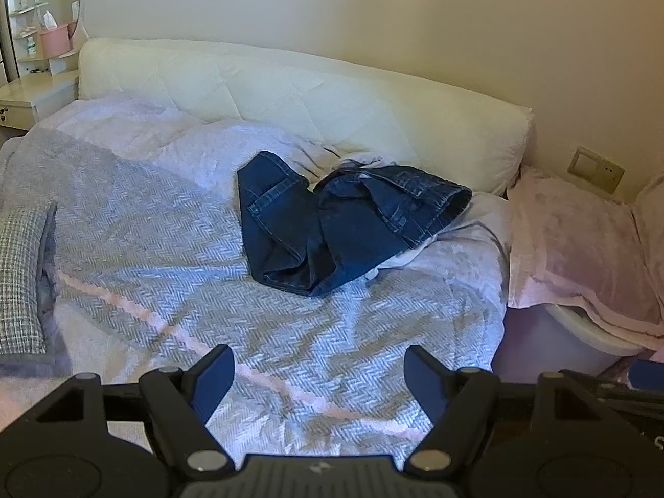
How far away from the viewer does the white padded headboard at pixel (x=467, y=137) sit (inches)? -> The depth is 30.9 in.
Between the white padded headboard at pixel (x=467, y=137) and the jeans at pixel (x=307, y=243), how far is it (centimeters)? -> About 44.7 cm apart.
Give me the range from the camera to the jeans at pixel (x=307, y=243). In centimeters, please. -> Maybe 66.1 cm.
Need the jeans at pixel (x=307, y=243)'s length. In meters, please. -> I'd guess 0.352 m.
